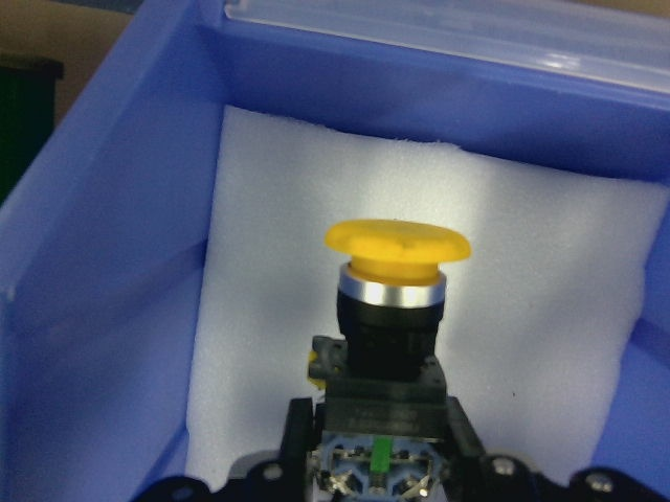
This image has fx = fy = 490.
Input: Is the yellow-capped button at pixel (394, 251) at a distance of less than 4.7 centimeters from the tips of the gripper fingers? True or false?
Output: false
